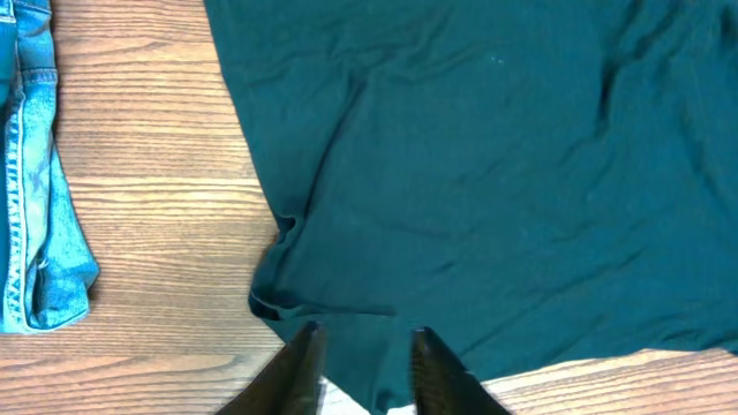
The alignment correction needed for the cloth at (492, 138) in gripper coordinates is 119 mm right and 27 mm down.
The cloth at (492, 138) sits 309 mm from the gripper's fingertips.
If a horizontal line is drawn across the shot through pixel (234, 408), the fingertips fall above it.
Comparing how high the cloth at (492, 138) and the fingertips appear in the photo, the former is higher.
